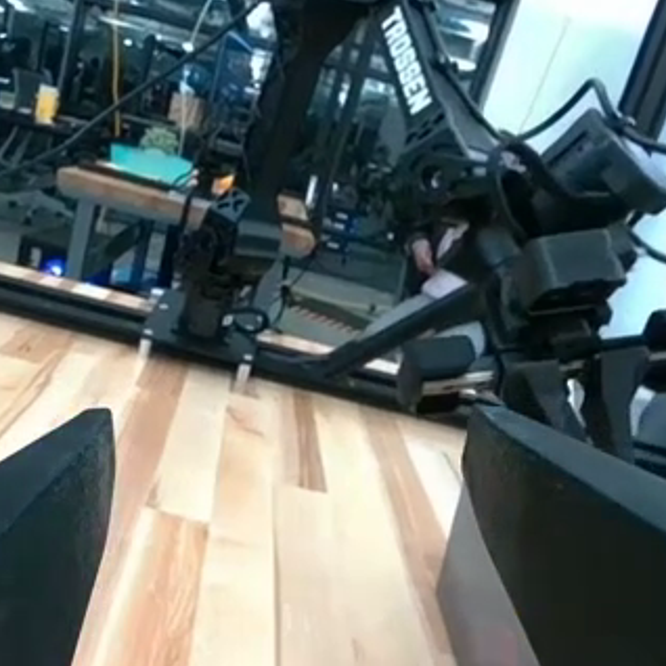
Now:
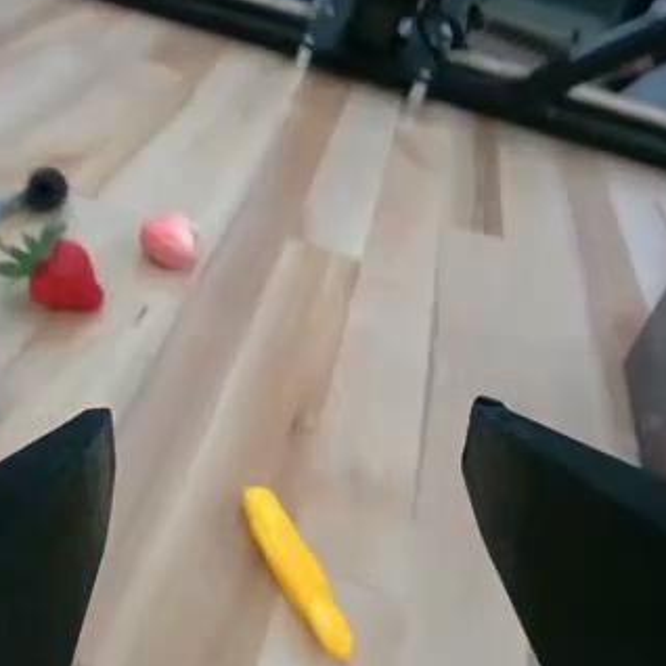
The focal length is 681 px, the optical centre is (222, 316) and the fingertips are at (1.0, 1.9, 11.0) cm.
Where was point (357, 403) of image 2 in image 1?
[217, 657]
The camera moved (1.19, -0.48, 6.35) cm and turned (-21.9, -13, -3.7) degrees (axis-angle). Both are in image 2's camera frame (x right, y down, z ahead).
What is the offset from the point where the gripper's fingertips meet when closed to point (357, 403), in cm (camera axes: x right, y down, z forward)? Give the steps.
Same point in image 1: (217, 657)
Lens distortion: small, but the shift is too small to rely on once the turn is undone
Estimated depth ≈ 31.5 cm
Right of the camera = (x − centre x) × depth / focal length = (357 − 222) × 31.5 / 681 = 6.2 cm
Down from the camera = (y − centre y) × depth / focal length = (403 − 316) × 31.5 / 681 = 4.0 cm
From the fingertips = (right, down, depth) − fingertips = (6.2, 4.0, 31.5) − (1.0, 1.9, 11.0) = (5.2, 2.1, 20.5) cm
If I closed now, would that point be between the fingertips? no
